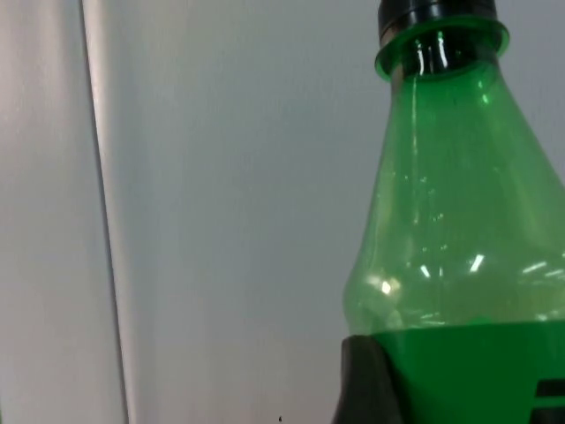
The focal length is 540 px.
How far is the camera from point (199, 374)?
0.944 ft

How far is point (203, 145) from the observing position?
27.5cm

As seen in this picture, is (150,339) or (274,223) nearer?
(274,223)

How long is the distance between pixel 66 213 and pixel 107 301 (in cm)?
5.9

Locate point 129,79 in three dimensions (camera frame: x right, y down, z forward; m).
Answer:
(-0.082, -0.081, 0.294)

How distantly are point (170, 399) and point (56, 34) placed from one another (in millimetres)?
218

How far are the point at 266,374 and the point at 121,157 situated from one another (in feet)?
0.47

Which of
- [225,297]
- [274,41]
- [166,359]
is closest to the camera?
[274,41]

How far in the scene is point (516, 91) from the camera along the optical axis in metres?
0.20

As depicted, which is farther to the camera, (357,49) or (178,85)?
(178,85)

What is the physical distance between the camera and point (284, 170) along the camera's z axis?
0.25 meters

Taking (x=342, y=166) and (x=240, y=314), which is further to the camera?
(x=240, y=314)

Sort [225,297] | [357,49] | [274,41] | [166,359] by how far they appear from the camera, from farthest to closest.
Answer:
[166,359], [225,297], [274,41], [357,49]

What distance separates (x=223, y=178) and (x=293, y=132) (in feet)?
0.15

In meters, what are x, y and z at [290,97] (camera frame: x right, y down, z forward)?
(0.004, -0.060, 0.249)

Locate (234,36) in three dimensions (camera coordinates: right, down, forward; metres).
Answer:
(-0.023, -0.093, 0.263)

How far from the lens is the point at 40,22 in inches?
12.47

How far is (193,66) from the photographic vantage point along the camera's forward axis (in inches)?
10.85

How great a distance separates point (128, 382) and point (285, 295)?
4.82 inches

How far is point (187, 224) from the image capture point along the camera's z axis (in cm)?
28.2

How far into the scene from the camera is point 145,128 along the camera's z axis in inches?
11.48

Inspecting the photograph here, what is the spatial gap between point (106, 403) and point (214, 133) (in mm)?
179

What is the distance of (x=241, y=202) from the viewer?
0.873 feet
